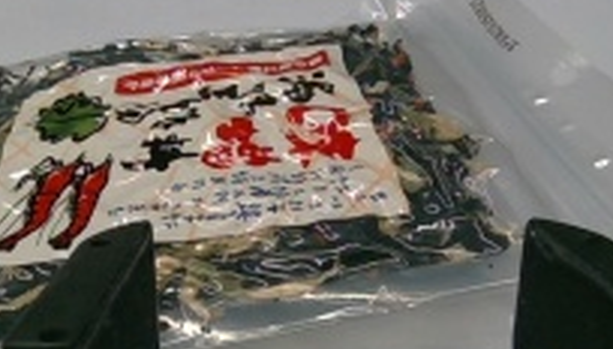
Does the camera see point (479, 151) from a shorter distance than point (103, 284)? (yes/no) No
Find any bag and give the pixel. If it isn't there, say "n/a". (190, 160)
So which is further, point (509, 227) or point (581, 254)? Point (509, 227)
